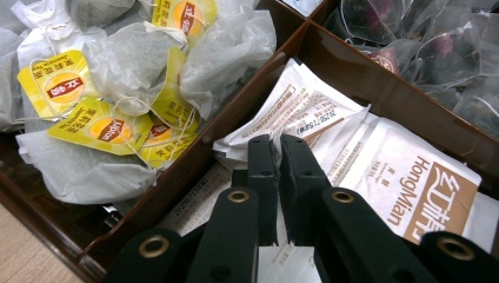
<question>Can you tell whether the packet @ x=98, y=127 is broader than 2 centimetres? (Y/N)</question>
<answer>Y</answer>
<question>Guess how far the packet @ x=98, y=127 is from the lens. No need to be exact. Don't use digits.</question>
<answer>Ten centimetres</answer>
